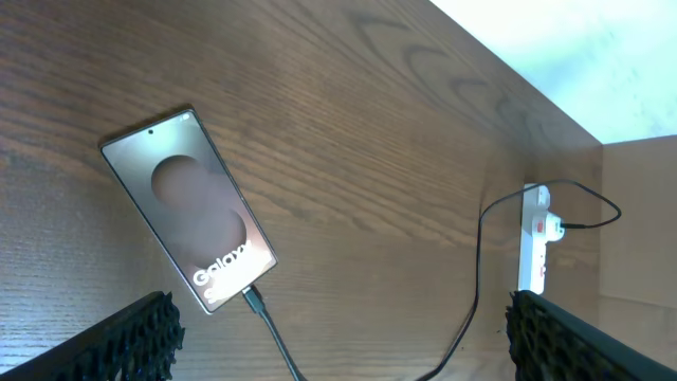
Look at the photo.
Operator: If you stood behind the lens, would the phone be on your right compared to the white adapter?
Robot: no
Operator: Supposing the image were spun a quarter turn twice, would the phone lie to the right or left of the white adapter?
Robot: right
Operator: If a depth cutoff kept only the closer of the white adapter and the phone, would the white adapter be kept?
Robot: no
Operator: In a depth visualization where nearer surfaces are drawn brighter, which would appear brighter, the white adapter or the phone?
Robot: the phone
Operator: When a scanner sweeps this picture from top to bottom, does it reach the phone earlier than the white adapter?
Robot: yes
